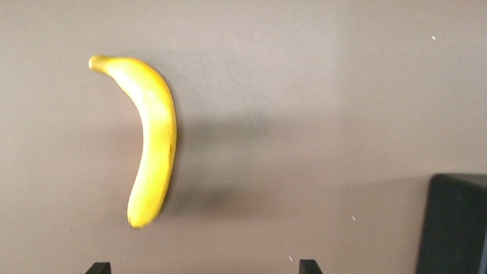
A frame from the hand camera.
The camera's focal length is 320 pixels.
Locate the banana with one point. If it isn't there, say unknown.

(155, 140)

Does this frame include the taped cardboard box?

nope

